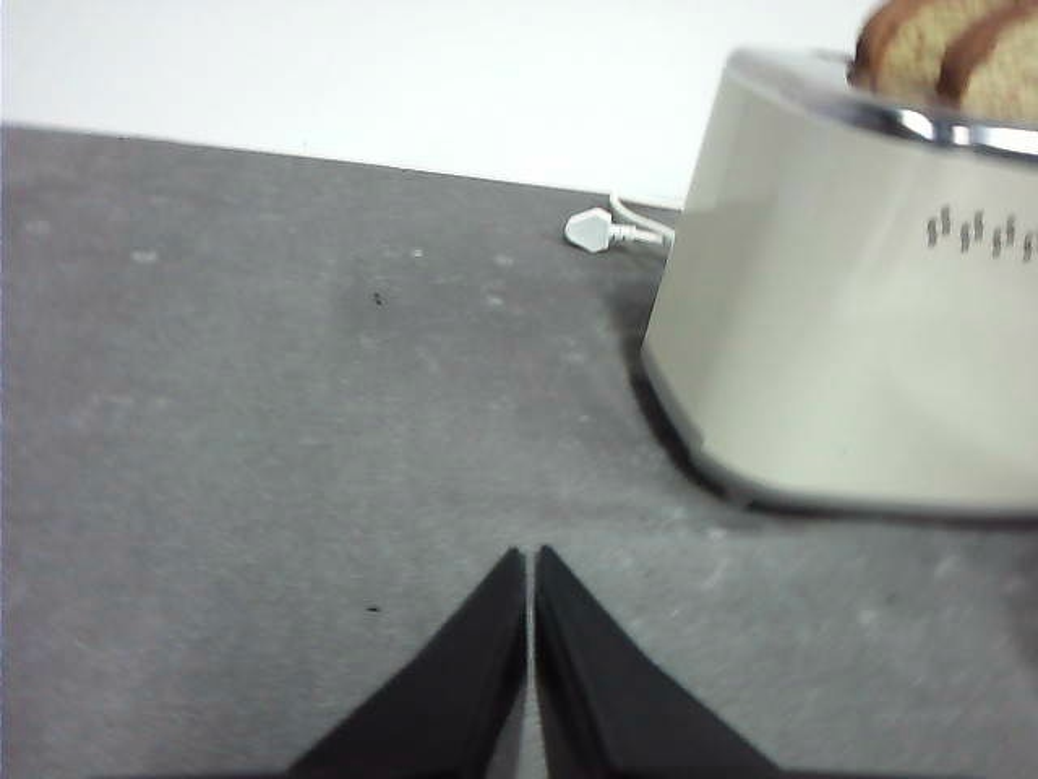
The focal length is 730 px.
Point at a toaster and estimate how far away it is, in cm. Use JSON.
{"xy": [852, 310], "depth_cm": 28.7}
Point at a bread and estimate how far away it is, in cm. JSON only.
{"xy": [993, 64], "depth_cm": 28.9}
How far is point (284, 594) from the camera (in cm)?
26.4
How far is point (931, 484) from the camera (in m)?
0.342
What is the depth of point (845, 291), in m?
0.285
